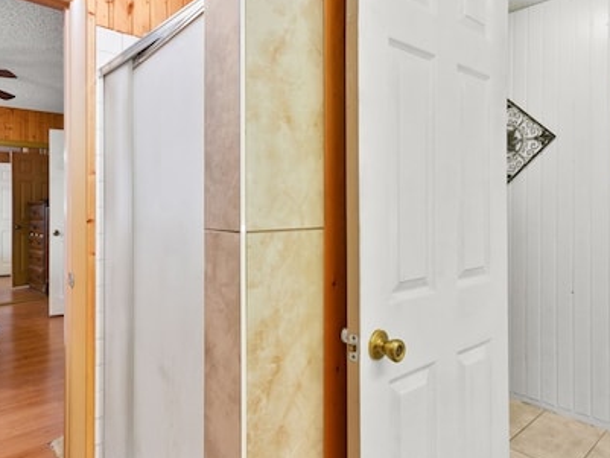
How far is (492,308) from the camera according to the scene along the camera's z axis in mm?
1385

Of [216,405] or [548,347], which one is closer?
[216,405]

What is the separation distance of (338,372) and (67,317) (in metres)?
1.40

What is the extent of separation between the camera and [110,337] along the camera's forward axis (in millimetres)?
1887

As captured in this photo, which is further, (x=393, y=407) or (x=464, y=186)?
(x=464, y=186)

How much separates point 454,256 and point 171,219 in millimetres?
859

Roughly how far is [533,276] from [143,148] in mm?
2414

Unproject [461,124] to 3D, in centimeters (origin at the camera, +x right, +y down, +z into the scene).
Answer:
(42, -29, 122)

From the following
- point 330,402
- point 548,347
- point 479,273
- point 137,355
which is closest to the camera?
point 330,402

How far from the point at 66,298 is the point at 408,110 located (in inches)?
64.9

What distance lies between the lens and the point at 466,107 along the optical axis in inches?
48.8

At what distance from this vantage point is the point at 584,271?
2.63 meters

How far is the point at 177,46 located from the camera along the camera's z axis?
1.34m

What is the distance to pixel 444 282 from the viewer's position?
1186 millimetres

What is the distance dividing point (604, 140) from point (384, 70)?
2.13 m

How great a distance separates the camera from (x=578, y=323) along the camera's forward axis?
2667 mm

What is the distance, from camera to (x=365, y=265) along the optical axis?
0.95m

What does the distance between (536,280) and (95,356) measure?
2502 mm

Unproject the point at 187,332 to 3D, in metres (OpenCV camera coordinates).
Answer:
(-0.36, 0.31, 1.34)

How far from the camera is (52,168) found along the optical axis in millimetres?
4921

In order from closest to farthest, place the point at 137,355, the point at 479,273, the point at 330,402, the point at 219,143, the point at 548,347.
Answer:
the point at 219,143
the point at 330,402
the point at 479,273
the point at 137,355
the point at 548,347

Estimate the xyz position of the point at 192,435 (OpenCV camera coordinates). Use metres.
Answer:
(-0.33, 0.60, 1.33)

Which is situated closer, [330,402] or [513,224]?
[330,402]
